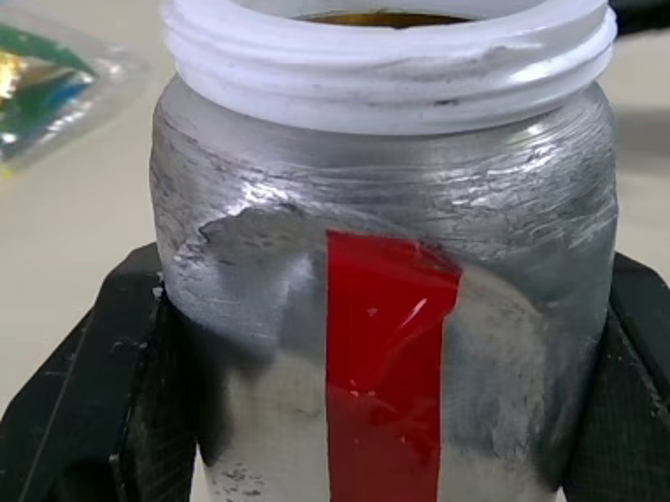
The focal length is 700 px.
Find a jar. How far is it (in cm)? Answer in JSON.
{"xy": [384, 204], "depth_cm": 5.8}
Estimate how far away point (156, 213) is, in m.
0.071
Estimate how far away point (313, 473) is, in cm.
7.2
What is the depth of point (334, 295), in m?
0.062
